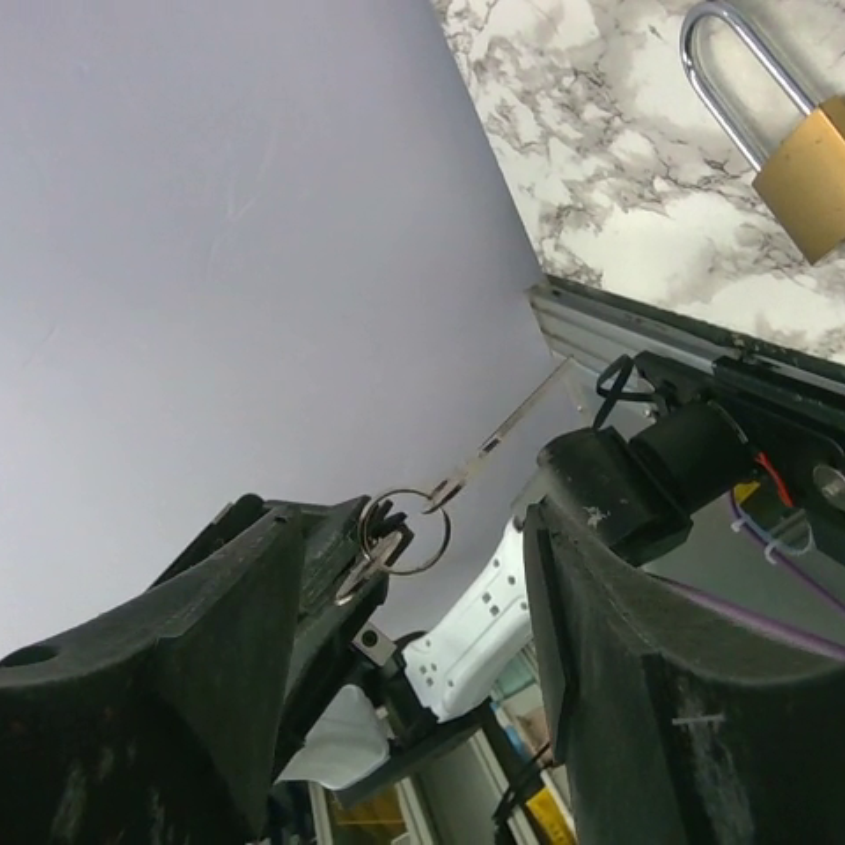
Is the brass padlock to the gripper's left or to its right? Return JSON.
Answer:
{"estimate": "right"}
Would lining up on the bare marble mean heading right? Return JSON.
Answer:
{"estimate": true}
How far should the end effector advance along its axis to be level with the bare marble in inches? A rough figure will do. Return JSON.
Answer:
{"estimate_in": 11}
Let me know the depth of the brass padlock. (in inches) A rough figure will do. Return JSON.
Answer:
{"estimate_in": 10}
